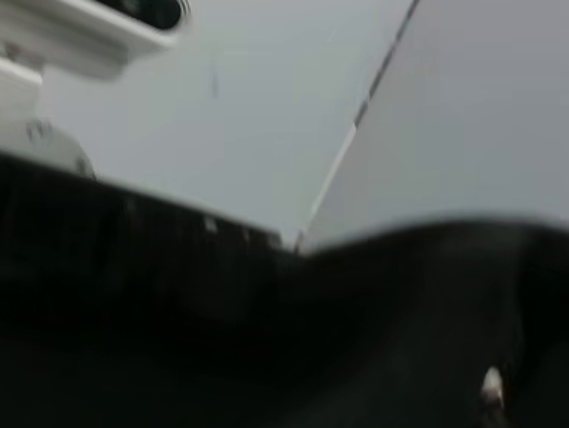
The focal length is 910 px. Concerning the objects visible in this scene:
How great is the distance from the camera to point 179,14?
37.1cm

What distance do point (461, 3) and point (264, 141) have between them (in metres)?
0.24

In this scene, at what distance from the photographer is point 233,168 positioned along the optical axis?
869 millimetres

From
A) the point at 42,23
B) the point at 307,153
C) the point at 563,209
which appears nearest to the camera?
the point at 42,23

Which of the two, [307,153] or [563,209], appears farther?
[307,153]

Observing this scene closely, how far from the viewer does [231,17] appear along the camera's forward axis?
84.6 cm

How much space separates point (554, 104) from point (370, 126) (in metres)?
0.20

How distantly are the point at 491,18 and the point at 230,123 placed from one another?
267 millimetres

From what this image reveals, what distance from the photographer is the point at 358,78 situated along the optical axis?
0.92 m

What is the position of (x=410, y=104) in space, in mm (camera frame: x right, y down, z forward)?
(123, -107, 887)

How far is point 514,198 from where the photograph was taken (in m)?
0.76

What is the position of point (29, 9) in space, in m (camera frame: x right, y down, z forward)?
(-0.097, -0.078, 0.347)

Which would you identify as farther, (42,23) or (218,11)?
(218,11)

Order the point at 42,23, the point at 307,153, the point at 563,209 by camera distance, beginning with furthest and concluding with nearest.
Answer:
the point at 307,153
the point at 563,209
the point at 42,23

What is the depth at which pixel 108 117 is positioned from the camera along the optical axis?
0.80 metres

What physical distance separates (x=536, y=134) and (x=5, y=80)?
20.81 inches

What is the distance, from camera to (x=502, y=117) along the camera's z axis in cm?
80.7

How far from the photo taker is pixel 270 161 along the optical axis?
887mm

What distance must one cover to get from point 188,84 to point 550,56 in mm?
324

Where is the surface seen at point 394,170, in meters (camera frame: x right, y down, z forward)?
(0.105, -0.042, 0.868)

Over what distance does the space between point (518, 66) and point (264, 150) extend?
249 millimetres

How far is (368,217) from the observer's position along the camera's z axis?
86.5cm
